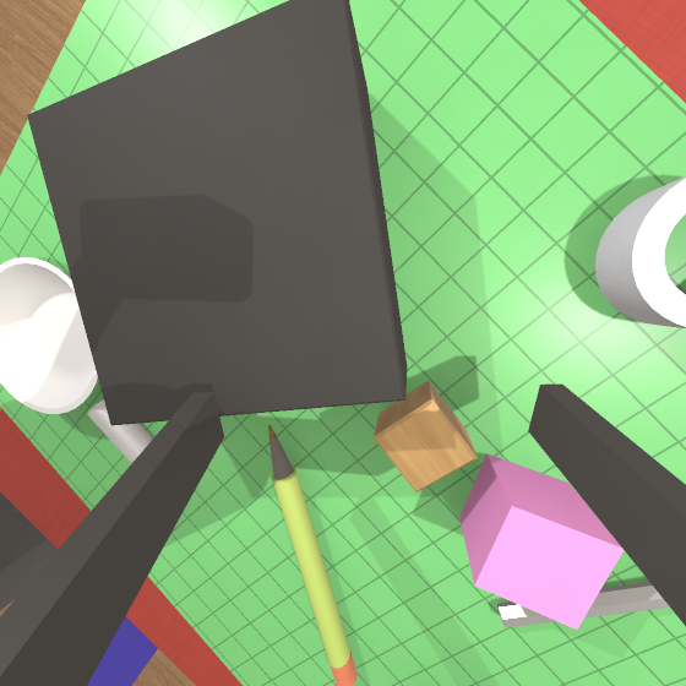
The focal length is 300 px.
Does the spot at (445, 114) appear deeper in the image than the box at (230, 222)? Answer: yes
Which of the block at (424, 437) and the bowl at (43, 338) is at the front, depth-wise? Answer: Looks like the block.
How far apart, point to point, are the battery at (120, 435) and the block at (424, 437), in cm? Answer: About 15 centimeters apart.
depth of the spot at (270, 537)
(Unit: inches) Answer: Approximately 6 inches.
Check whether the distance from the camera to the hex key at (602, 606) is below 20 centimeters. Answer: yes
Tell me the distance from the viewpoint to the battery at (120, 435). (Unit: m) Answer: About 0.16 meters from the camera.
